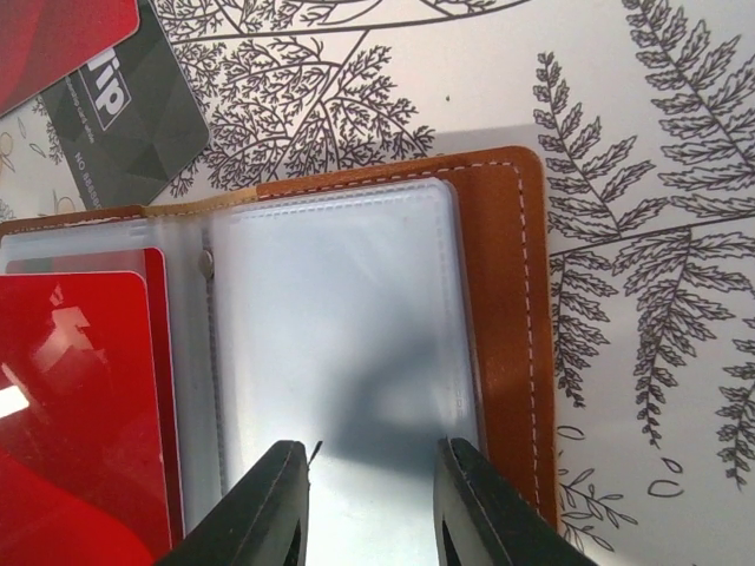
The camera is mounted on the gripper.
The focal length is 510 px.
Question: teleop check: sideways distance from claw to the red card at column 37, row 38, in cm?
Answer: My estimate is 11.0 cm to the left.

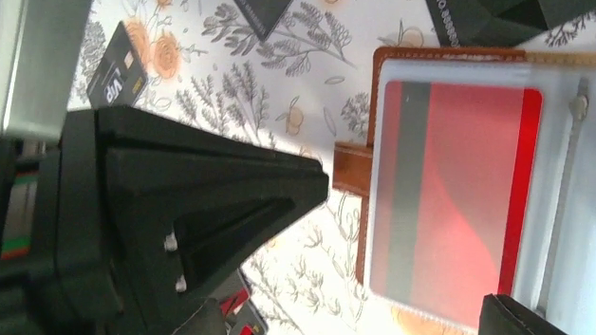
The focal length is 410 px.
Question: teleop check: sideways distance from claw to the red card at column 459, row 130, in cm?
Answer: My estimate is 3.3 cm to the right.

